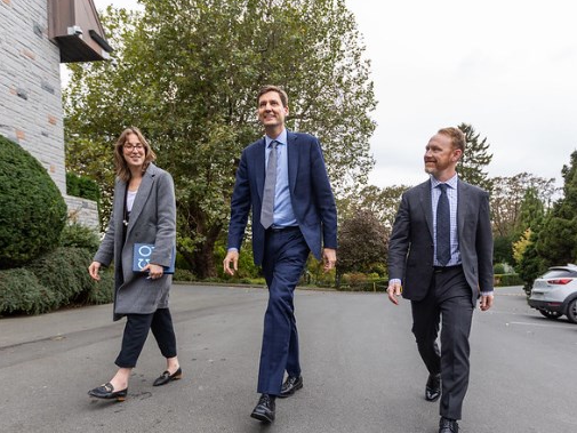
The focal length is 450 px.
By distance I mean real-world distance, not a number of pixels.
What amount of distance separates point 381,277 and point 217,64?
18695 millimetres

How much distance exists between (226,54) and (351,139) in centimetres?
643

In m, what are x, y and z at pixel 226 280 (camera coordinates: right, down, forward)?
(-3.27, 3.40, 23.54)

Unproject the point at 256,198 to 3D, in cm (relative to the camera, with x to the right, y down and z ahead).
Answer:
(-21, -12, 298)

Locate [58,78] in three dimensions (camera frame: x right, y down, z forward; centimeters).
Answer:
(-572, -344, 1116)

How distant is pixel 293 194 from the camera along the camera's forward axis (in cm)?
286

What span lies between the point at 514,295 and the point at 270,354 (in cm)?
2351

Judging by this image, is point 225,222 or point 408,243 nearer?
point 408,243

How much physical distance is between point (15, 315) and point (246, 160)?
19.2 ft

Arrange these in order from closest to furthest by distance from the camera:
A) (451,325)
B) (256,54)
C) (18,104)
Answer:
(451,325)
(18,104)
(256,54)

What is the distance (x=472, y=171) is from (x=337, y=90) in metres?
36.4

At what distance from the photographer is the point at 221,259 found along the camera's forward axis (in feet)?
91.4

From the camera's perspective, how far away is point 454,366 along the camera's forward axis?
2499 millimetres

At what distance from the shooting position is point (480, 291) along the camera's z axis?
2.77 m

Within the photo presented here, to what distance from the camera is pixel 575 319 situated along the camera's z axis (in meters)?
9.88

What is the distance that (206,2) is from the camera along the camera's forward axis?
17.6 meters

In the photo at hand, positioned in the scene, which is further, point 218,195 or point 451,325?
point 218,195

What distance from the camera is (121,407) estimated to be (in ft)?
9.39

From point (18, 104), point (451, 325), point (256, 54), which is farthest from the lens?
point (256, 54)

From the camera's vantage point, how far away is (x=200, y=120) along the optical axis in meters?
18.7

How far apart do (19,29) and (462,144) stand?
10.5 metres

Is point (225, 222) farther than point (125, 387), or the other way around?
point (225, 222)

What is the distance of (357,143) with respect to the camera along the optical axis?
2016 cm
